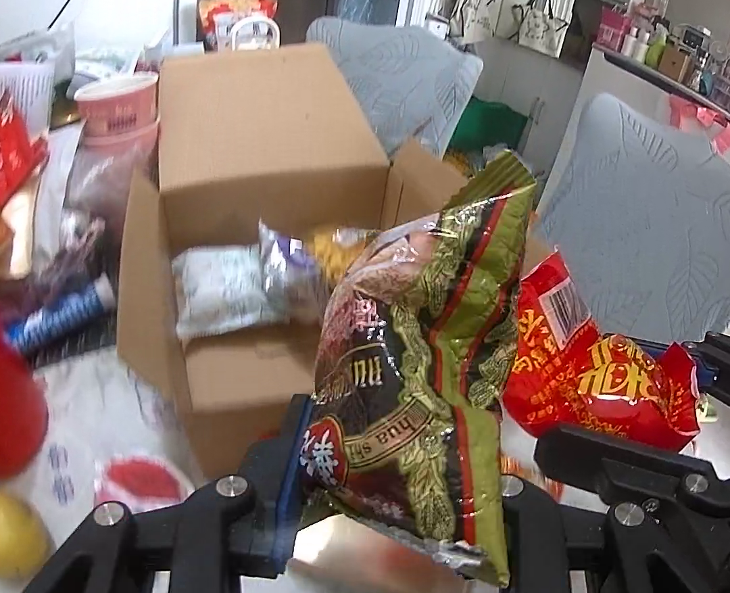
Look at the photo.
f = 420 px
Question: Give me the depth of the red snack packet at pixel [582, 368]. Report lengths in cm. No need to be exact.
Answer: 12

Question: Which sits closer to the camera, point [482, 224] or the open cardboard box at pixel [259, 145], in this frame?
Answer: point [482, 224]

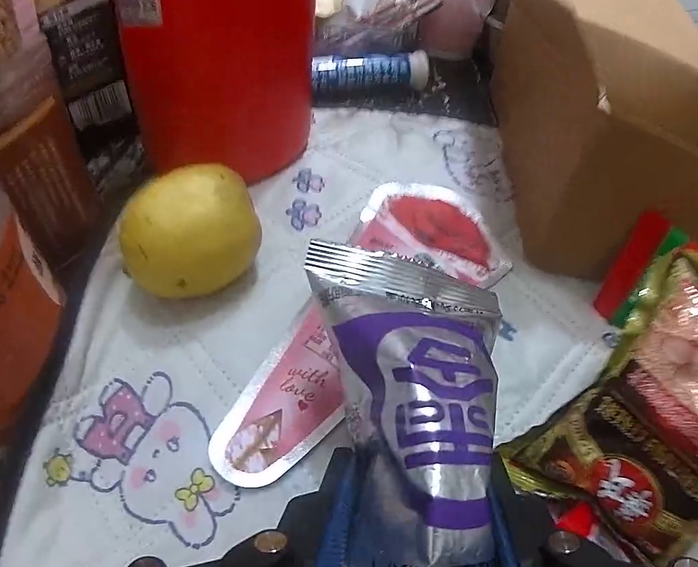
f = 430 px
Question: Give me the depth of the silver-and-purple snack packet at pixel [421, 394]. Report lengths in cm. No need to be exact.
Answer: 9

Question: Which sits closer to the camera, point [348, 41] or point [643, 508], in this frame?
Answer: point [643, 508]

